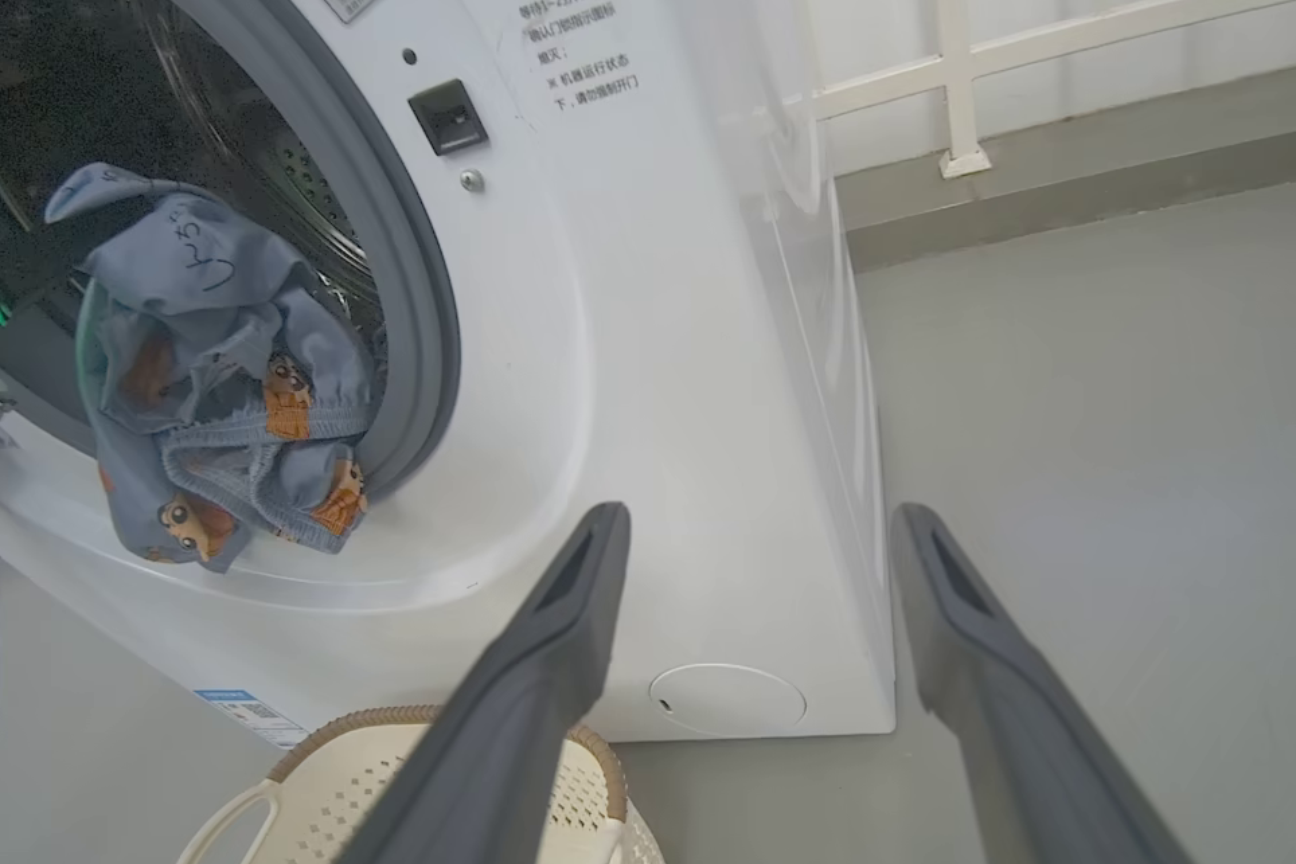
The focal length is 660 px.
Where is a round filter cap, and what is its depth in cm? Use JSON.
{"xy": [726, 699], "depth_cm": 42.8}
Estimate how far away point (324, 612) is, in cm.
41.7
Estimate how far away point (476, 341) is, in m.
0.293
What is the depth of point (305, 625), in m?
0.430
